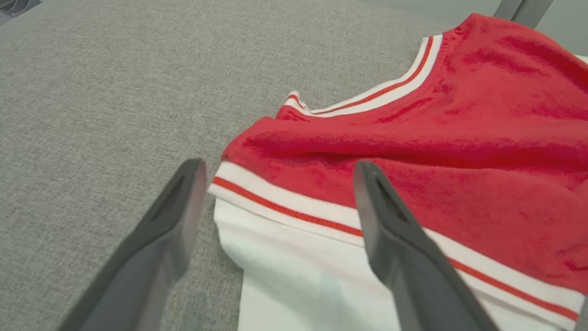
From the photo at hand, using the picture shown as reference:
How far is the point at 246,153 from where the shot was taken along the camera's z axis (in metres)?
0.172

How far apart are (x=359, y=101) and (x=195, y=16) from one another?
0.527 ft

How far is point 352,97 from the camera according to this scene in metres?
0.248

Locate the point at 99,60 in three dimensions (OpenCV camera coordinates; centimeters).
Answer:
(-13.3, -7.1, 23.9)

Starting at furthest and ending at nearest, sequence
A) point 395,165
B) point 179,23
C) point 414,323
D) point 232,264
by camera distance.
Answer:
point 179,23
point 395,165
point 232,264
point 414,323

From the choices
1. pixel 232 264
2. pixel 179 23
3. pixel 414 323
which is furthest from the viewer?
pixel 179 23

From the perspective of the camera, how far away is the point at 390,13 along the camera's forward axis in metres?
0.370

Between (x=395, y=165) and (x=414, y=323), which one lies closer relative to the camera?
(x=414, y=323)

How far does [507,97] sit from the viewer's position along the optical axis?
9.99 inches

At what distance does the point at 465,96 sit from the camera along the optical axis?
0.245 meters

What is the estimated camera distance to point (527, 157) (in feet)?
0.700

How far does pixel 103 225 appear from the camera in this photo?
16.0 centimetres

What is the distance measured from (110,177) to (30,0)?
0.936 m

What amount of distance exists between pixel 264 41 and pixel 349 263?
0.189 m

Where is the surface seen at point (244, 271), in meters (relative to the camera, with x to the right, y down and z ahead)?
(-0.021, 0.045, 0.159)

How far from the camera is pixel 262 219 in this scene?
16.9 cm

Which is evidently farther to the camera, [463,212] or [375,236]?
[463,212]

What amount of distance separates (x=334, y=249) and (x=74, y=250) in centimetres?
11.2

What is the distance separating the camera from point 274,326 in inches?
5.79

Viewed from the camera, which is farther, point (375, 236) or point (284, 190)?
point (284, 190)

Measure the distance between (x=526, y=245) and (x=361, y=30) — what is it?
22.3 cm

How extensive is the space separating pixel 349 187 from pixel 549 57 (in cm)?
19.4

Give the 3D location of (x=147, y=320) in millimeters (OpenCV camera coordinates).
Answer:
(-28, 29, 69)
